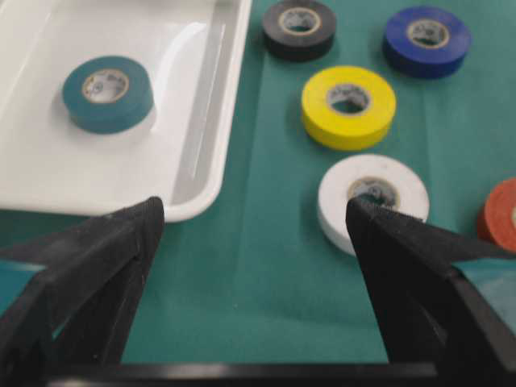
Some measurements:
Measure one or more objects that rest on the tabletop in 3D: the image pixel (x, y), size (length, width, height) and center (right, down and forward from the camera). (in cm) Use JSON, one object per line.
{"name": "blue tape roll", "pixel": [112, 94], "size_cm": [6.8, 6.8, 2.6], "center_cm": [-12.3, -7.9, 42.6]}
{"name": "yellow tape roll", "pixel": [346, 108], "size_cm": [7.5, 7.2, 1.9], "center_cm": [7.3, -6.9, 42.1]}

